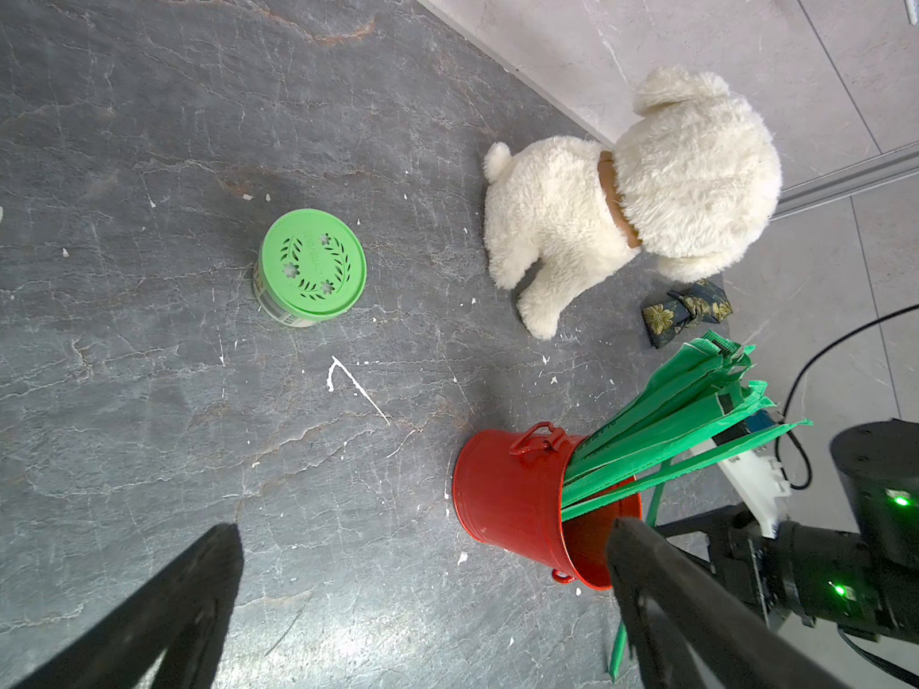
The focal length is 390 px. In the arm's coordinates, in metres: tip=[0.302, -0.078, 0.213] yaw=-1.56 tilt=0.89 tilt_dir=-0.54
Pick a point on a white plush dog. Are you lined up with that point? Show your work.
White plush dog: pixel (682, 190)
Where the gripper would land if lowered vertically: (264, 480)
Offset right in the image ≈ 0.241 m
Offset up in the image ≈ 0.190 m
Image right, in the arm's axes = (cos(yaw), sin(yaw)) = (cos(-1.56), sin(-1.56)) = (0.011, -1.000)
Image up, in the arm's axes = (-sin(yaw), cos(yaw)) = (1.000, 0.011)
Move = offset right * image right + offset up * image up = 0.241 * (0.011, -1.000) + 0.190 * (1.000, 0.011) = (0.193, -0.239) m
Target = tip + move = (0.302, -0.078) + (0.193, -0.239) = (0.495, -0.317) m
Length of the move = sqrt(0.193^2 + (-0.239)^2) = 0.307 m
Lined up (within 0.02 m)? 0.307 >= 0.02, so no
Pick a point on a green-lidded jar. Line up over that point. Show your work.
Green-lidded jar: pixel (310, 266)
Where the gripper would land if lowered vertically: (264, 480)
Offset right in the image ≈ 0.005 m
Offset up in the image ≈ 0.124 m
Image right, in the arm's axes = (cos(yaw), sin(yaw)) = (cos(-1.56), sin(-1.56)) = (0.011, -1.000)
Image up, in the arm's axes = (-sin(yaw), cos(yaw)) = (1.000, 0.011)
Move = offset right * image right + offset up * image up = 0.005 * (0.011, -1.000) + 0.124 * (1.000, 0.011) = (0.124, -0.004) m
Target = tip + move = (0.302, -0.078) + (0.124, -0.004) = (0.426, -0.082) m
Length of the move = sqrt(0.124^2 + (-0.004)^2) = 0.124 m
Already lined up (within 0.02 m)? 0.124 >= 0.02, so no
